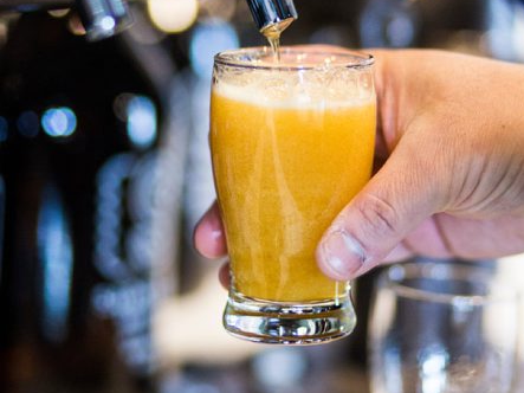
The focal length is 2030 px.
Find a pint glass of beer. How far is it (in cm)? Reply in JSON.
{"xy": [289, 182], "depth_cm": 69.8}
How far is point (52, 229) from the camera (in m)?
0.878
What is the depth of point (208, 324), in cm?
103.0
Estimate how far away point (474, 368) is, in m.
0.802
